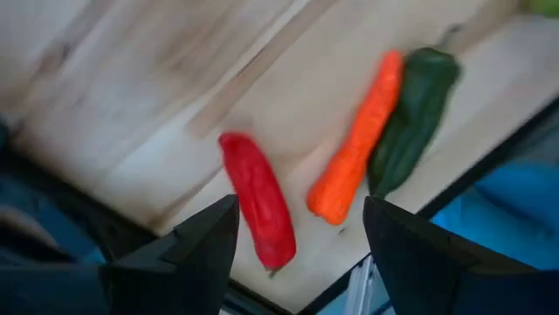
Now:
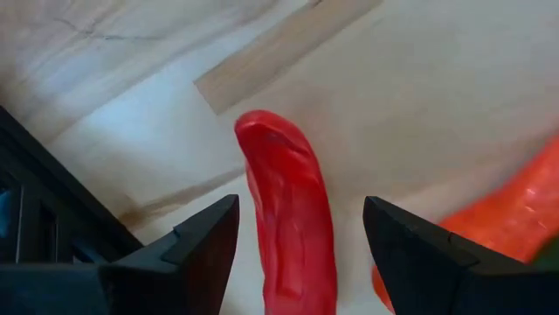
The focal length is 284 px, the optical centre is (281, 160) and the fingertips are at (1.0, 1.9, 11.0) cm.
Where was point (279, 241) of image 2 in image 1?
[253, 197]
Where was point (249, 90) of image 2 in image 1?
[215, 122]
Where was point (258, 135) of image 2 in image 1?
[232, 143]
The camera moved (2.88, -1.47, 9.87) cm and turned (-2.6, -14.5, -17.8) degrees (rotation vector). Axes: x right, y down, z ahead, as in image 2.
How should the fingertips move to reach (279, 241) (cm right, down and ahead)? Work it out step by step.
Same point in image 1: (253, 197)
Lens distortion: small
Corrected for the turn = (253, 197) rotated by (2.6, 14.5, 17.8) degrees = (316, 185)
Shift in y = 185 - 241 = -56 px
Pixels from centre = 185 - 160 = 25 px
Depth = (focal length * move down - pixels from centre * move ahead) / shift = (284 * (-1.47) - 25 * 9.87) / (-56) = (-417.48 - 246.75) / (-56) = -664.23 / (-56) = 11.9 cm
Right of the camera = (x - centre x) * depth / focal length = (279 - 281) * 11.9 / 284 = -0.1 cm
Down from the camera = (y - centre y) * depth / focal length = (241 - 160) * 11.9 / 284 = 3.4 cm
From the fingertips = (right, down, depth) - fingertips = (-0.1, 3.4, 11.9) - (1.0, 1.9, 11.0) = (-1.1, 1.5, 0.9) cm
Between the fingers? maybe
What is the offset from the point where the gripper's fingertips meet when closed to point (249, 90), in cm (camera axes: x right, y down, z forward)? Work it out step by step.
Same point in image 1: (215, 122)
Lens distortion: small
Corrected for the turn = (215, 122) rotated by (2.6, 14.5, 17.8) degrees = (303, 103)
Shift in x = 303 - 249 = 54 px
Pixels from centre = 303 - 281 = 22 px
Depth = (focal length * move right - pixels from centre * move ahead) / shift = (284 * 2.88 - 22 * 9.87) / 54 = (817.92 - 217.14) / 54 = 600.78 / 54 = 11.1 cm
Right of the camera = (x - centre x) * depth / focal length = (249 - 281) * 11.1 / 284 = -1.3 cm
Down from the camera = (y - centre y) * depth / focal length = (90 - 160) * 11.1 / 284 = -2.7 cm
From the fingertips = (right, down, depth) - fingertips = (-1.3, -2.7, 11.1) - (1.0, 1.9, 11.0) = (-2.3, -4.6, 0.1) cm
Between the fingers? no
